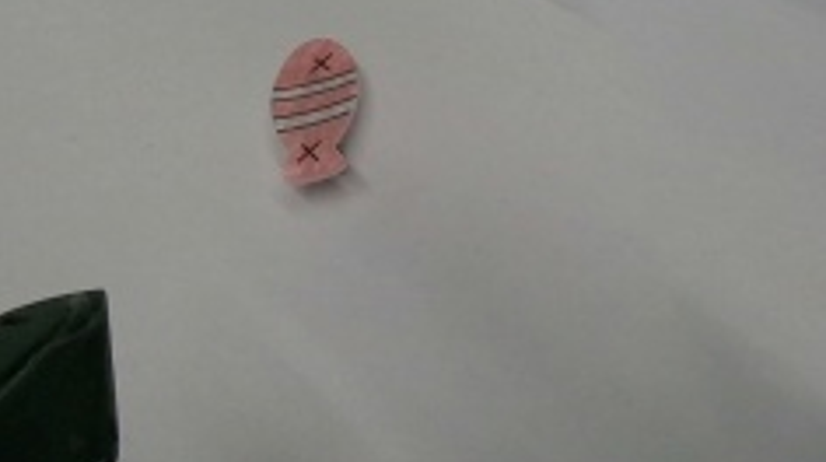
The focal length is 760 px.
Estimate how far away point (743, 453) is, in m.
0.14
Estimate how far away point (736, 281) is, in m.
0.16
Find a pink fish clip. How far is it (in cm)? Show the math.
Pixel: (313, 99)
Edges: (274, 112), (355, 112)
Size in pixels = 355 - 274 = 81 px
Actual size ≈ 2.1 cm
Depth = focal length * actual size / size in pixels = 760 * 2.1 / 81 = 19.7 cm
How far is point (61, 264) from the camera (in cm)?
17.7
